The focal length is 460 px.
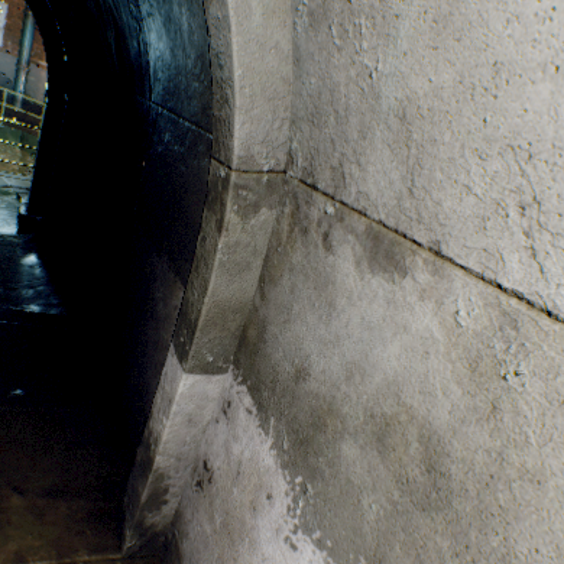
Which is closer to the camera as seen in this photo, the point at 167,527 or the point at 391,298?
the point at 391,298

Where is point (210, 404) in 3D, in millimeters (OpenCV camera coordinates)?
(-359, 610, 2230)

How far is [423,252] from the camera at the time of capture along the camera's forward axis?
1236 mm

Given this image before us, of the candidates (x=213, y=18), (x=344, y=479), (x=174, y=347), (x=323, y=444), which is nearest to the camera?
(x=344, y=479)

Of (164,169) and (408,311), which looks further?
(164,169)

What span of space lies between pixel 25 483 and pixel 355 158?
8.67ft

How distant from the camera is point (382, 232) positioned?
1.37 meters

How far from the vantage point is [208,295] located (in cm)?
196

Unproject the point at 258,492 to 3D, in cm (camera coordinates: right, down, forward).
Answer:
(-10, 86, 182)

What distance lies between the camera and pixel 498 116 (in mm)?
1013

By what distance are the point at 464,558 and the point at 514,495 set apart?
0.21 m

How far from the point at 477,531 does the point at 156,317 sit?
2554 millimetres

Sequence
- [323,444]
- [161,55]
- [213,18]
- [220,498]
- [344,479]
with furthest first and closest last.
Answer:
1. [161,55]
2. [220,498]
3. [213,18]
4. [323,444]
5. [344,479]

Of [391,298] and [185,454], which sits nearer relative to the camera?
[391,298]

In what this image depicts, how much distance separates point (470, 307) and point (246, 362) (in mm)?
1147

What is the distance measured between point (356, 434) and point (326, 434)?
0.49 feet

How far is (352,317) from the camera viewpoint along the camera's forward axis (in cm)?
148

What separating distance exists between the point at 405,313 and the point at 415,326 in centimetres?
5

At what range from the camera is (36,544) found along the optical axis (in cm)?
228

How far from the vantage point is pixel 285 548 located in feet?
5.32

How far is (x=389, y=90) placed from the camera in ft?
4.21

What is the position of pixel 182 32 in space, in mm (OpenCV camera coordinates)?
(-595, -1454, 2773)

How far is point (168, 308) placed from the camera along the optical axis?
9.94ft
